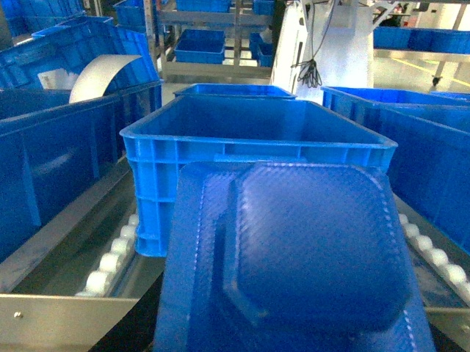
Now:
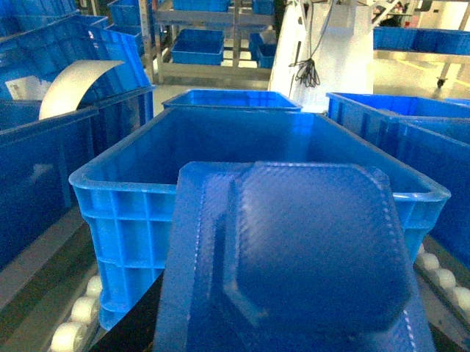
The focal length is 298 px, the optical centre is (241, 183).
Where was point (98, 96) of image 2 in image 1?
[118, 86]
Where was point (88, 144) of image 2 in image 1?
[111, 126]
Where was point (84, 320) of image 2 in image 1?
[121, 253]
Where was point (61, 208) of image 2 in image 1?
[91, 178]
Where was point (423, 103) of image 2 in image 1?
[410, 95]
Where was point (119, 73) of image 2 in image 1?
[134, 67]
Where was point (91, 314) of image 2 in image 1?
[126, 250]
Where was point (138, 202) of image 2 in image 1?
[170, 150]
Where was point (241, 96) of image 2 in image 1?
[242, 88]
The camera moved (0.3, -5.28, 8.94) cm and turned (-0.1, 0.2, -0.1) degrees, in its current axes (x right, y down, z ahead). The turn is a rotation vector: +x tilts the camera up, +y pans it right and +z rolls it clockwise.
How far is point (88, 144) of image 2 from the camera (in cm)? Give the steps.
Same point in image 1: (111, 126)
Lens distortion: small
Corrected for the turn = (111, 126) rotated by (0.1, -0.2, 0.1) degrees = (110, 125)
Disparity in x = 110 - 88 = 22 px
Pixels from centre = 110 - 241 = -131 px
Depth = (focal length · move right - pixels from centre · move ahead) / disparity = (298 · 0.3 - (-131) · 8.94) / 22 = (89.4 - (-1171.14)) / 22 = 1260.54 / 22 = 57.3 cm
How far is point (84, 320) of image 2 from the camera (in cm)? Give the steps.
Same point in image 1: (121, 253)
Lens distortion: small
Corrected for the turn = (121, 253) rotated by (0.1, -0.2, 0.1) degrees = (120, 252)
Disparity in y = 252 - 320 = -68 px
Pixels from centre = 252 - 183 = 69 px
Depth = (focal length · move down - pixels from centre · move ahead) / disparity = (298 · (-5.28) - 69 · 8.94) / (-68) = (-1573.44 - 616.86) / (-68) = -2190.3 / (-68) = 32.2 cm
